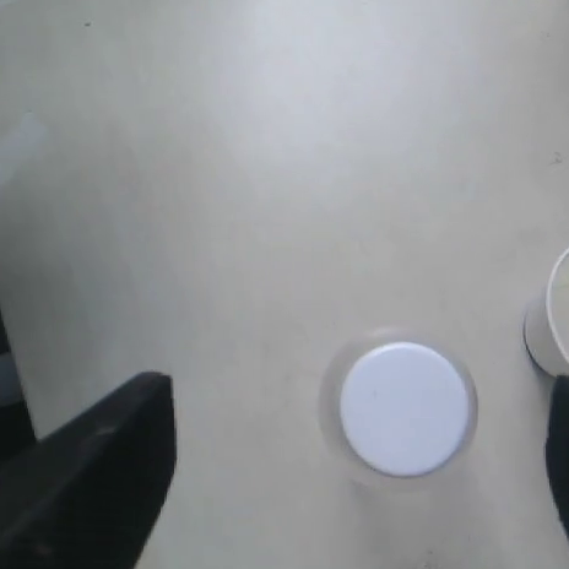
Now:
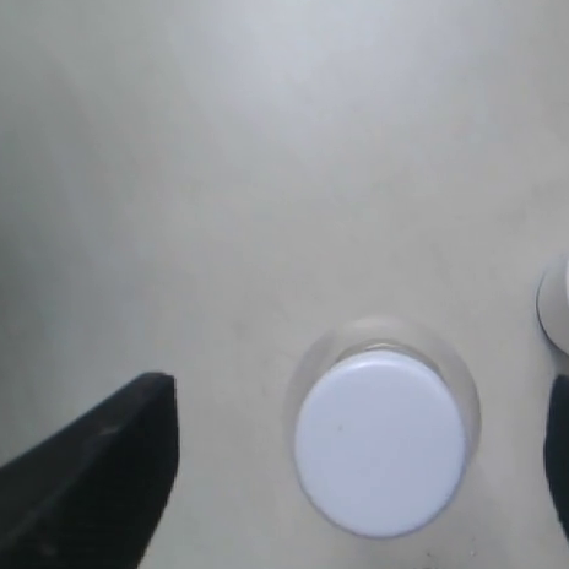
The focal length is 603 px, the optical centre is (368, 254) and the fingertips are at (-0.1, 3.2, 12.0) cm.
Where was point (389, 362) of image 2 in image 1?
[412, 347]
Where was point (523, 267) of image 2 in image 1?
[511, 301]
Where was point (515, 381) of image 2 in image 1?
[506, 400]
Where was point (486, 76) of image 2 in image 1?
[478, 139]
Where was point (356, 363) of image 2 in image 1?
[387, 347]
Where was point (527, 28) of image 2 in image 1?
[513, 100]
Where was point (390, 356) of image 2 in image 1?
[412, 344]
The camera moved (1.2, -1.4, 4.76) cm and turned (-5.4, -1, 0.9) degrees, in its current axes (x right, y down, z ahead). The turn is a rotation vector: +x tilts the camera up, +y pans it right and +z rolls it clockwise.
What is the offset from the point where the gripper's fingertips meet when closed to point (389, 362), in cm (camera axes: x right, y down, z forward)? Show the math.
Match in image 1: (412, 347)
Lens distortion: small
Corrected for the turn = (412, 347) rotated by (5.4, 1, -0.9) degrees = (423, 289)
Disparity in y = 289 - 362 = -73 px
Pixels from centre = 289 - 254 = 35 px
Depth = (focal length * move down - pixels from centre * move ahead) / disparity = (603 * (-1.4) - 35 * 4.76) / (-73) = (-844.2 - 166.6) / (-73) = -1010.8 / (-73) = 13.8 cm
Right of the camera = (x - centre x) * depth / focal length = (389 - 368) * 13.8 / 603 = 0.5 cm
Down from the camera = (y - centre y) * depth / focal length = (362 - 254) * 13.8 / 603 = 2.5 cm
Offset = (right, down, depth) - fingertips = (0.5, 2.5, 13.8) - (-0.1, 3.2, 12.0) = (0.6, -0.7, 1.8) cm
If I closed now, would that point be between the fingertips? no
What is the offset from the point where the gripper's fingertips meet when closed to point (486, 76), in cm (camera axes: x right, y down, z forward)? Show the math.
Match in image 1: (478, 139)
Lens distortion: small
Corrected for the turn = (478, 139) rotated by (5.4, 1, -0.9) degrees = (489, 76)
Disparity in x = 489 - 486 = 3 px, too small to triangulate
Depth by eye ≈ 30.9 cm
Right of the camera = (x - centre x) * depth / focal length = (486 - 368) * 30.9 / 603 = 6.0 cm
Down from the camera = (y - centre y) * depth / focal length = (76 - 254) * 30.9 / 603 = -9.1 cm
Offset = (right, down, depth) - fingertips = (6.0, -9.1, 30.9) - (-0.1, 3.2, 12.0) = (6.1, -12.3, 18.9) cm
If I closed now, would that point be between the fingertips? no
